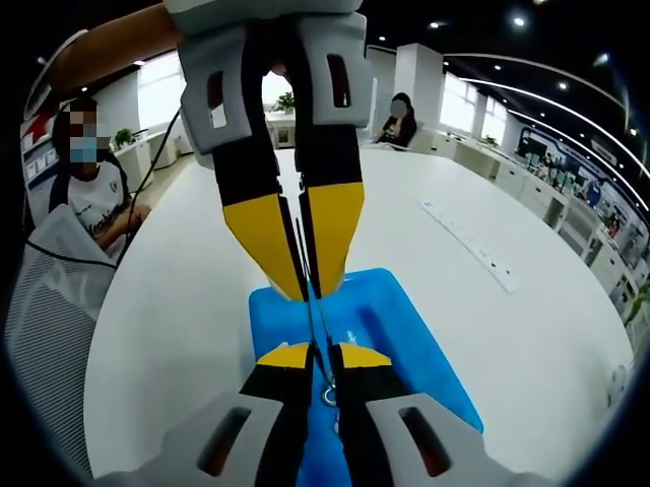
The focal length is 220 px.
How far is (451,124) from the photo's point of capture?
3778 millimetres

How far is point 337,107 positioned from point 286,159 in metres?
0.595

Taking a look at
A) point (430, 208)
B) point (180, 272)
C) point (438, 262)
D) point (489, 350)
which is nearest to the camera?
point (489, 350)

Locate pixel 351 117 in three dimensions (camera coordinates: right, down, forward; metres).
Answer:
(0.009, -0.048, 0.068)

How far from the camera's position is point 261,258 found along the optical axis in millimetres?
76

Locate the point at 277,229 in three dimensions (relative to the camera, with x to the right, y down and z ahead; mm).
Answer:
(-17, -7, 74)

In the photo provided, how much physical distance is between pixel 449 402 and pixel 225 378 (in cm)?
17.5

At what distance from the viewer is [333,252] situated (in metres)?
0.082

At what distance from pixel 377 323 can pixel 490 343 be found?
0.142 metres

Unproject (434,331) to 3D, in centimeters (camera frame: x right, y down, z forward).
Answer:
(11.1, 8.6, 19.3)

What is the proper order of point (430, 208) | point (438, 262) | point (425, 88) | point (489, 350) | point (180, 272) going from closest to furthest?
1. point (489, 350)
2. point (180, 272)
3. point (438, 262)
4. point (430, 208)
5. point (425, 88)

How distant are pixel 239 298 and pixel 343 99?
20.8 centimetres

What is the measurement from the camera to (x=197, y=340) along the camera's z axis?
16.6 centimetres

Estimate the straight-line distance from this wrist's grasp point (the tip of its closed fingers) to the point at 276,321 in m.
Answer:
0.068

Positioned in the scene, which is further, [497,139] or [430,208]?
[497,139]

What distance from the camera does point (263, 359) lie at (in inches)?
3.26

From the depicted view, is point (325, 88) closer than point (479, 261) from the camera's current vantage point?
Yes

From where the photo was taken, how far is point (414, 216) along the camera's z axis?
377 mm

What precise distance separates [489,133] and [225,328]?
6.334 meters

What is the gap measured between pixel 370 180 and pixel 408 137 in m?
1.904

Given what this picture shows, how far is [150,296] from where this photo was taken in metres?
0.193

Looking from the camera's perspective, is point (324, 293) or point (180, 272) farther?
point (180, 272)

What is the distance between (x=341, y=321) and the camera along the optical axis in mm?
198

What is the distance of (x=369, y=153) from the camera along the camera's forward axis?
738mm

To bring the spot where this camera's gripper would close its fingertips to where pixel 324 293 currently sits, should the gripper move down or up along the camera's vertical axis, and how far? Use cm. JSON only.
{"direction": "up", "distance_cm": 4.3}

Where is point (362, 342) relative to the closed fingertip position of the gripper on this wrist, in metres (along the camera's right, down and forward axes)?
(0.027, 0.024, 0.055)

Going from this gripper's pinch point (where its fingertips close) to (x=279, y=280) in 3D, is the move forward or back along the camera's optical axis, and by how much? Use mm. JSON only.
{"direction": "back", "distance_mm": 44}
